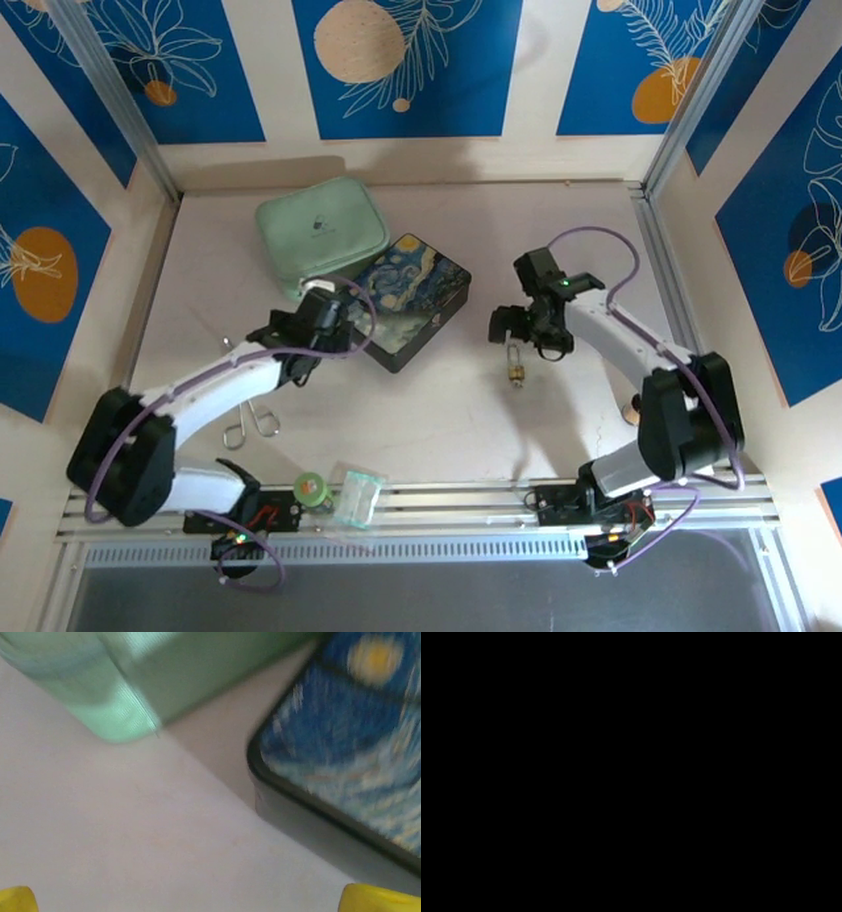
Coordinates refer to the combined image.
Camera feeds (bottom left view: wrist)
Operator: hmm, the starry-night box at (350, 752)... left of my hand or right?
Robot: right
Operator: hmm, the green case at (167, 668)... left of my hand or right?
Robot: left
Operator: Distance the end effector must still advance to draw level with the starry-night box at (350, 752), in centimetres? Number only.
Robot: 2.8
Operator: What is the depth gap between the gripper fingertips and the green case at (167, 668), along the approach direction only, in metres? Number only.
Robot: 0.102
